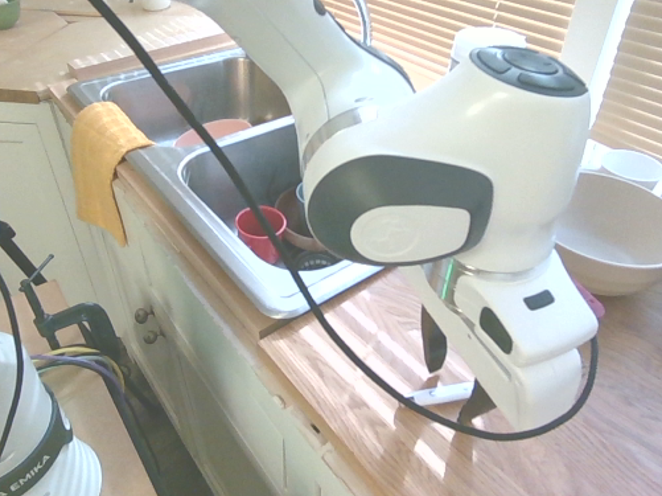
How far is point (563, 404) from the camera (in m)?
0.357
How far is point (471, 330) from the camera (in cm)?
40.9
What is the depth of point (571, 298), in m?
0.351
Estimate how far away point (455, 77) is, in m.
0.301
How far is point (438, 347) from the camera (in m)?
0.514
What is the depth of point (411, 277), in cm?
49.1
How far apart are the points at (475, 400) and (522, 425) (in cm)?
8.0
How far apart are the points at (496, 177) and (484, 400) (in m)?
0.222
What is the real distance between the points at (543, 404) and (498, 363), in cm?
4.3
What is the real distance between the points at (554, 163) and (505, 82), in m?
0.056
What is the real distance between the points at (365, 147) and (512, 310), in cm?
15.2
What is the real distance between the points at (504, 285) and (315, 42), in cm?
21.0
